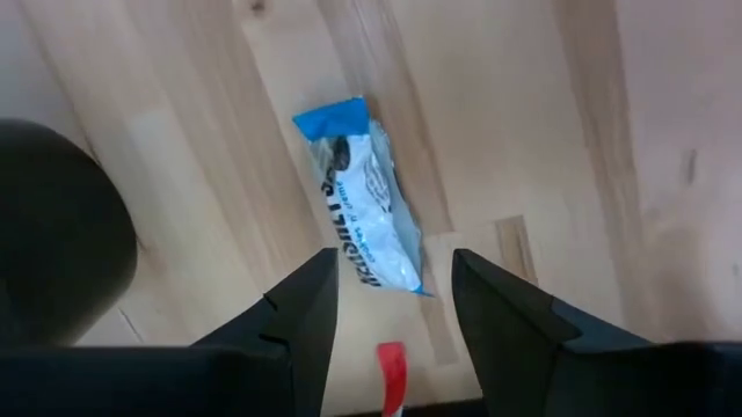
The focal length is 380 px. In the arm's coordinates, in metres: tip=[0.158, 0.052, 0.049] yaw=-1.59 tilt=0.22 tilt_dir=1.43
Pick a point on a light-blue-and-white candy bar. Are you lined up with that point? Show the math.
Light-blue-and-white candy bar: at (365, 220)
Spot straight below the gripper: (423, 207)
Error right in the picture ≈ -0.020 m
Error up in the picture ≈ -0.001 m
Picture right, in the arm's axes = (cos(yaw), sin(yaw)) = (cos(-1.59), sin(-1.59)) = (-0.019, -1.000)
Picture up, in the arm's axes = (-sin(yaw), cos(yaw)) = (1.000, -0.019)
Move = error right × picture right + error up × picture up = -0.020 × (-0.019, -1.000) + (-0.001) × (1.000, -0.019) = (-0.001, 0.020) m
Goal = tip + move = (0.158, 0.052) + (-0.001, 0.020) = (0.157, 0.072) m
Length of the move = √((-0.001)² + 0.020²) = 0.02002 m
Lined up (within 0.02 m)? 0.02002 ≥ 0.02, so no
